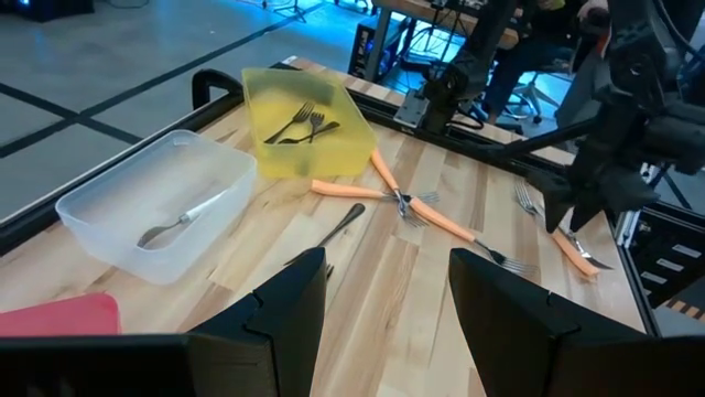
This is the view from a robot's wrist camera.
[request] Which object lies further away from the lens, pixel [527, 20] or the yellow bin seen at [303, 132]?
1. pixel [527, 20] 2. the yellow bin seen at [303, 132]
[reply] 1
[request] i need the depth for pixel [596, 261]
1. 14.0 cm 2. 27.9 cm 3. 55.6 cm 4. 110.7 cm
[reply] 3
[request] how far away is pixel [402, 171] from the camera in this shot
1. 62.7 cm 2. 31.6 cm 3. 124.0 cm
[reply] 1
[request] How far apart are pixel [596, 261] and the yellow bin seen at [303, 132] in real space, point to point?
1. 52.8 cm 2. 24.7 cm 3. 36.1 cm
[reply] 1
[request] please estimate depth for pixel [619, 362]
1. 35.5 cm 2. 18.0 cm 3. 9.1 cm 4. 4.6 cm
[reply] 4
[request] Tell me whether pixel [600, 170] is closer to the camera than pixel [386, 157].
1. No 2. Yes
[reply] 2
